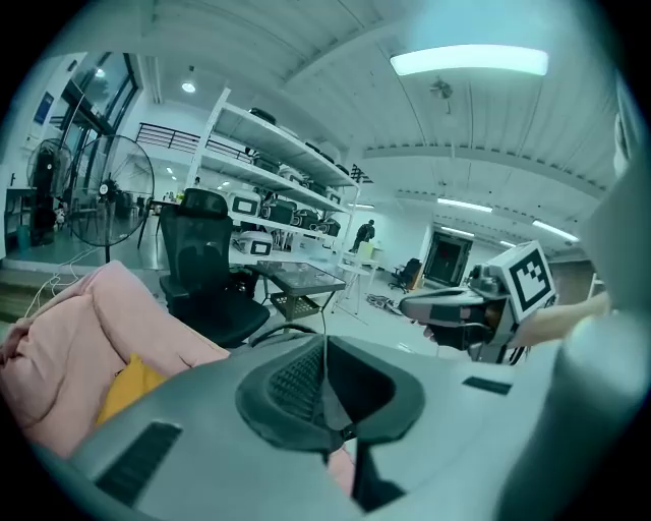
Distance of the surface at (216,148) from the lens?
453.3 centimetres

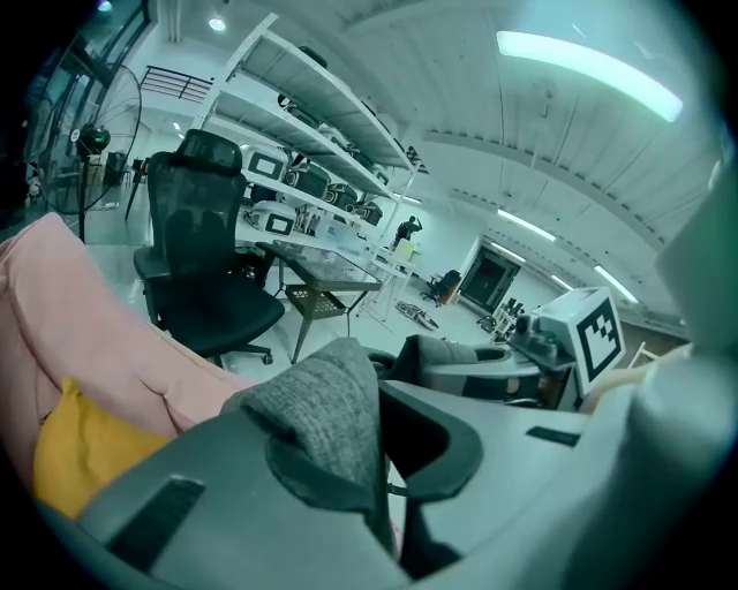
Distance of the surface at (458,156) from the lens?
239.0 centimetres

